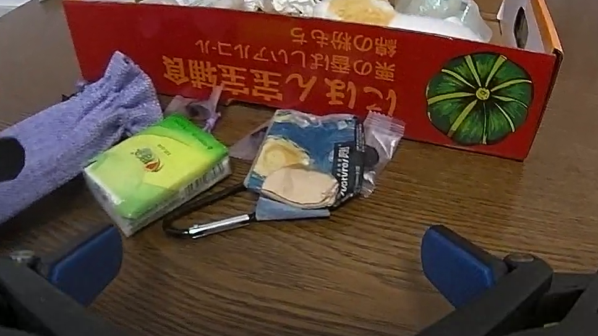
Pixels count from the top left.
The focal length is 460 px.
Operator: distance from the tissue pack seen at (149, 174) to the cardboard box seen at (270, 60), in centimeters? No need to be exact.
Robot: Roughly 10cm.
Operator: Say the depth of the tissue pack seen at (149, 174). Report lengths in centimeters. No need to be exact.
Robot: Roughly 22cm.
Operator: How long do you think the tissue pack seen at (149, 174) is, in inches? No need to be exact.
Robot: Roughly 3in.
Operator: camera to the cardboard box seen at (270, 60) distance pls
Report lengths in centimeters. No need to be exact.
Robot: Roughly 27cm.
